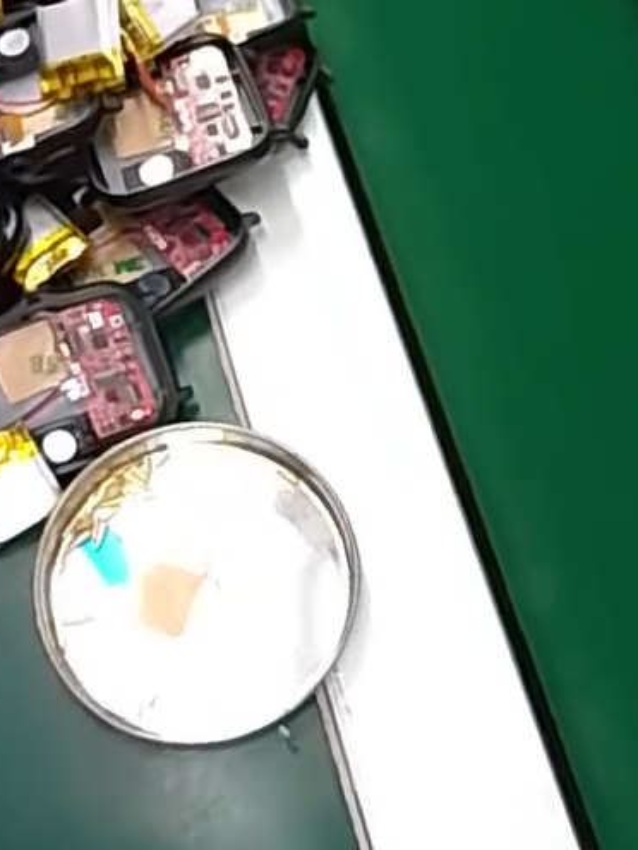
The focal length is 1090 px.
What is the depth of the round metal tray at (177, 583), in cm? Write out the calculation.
Opposite edges: (32, 583), (361, 583)
Physical size ~ 7.1 cm
Size in pixels = 361 - 32 = 329 px
Depth = focal length * physical size / size in pixels = 1090 * 7.1 / 329 = 23.5 cm
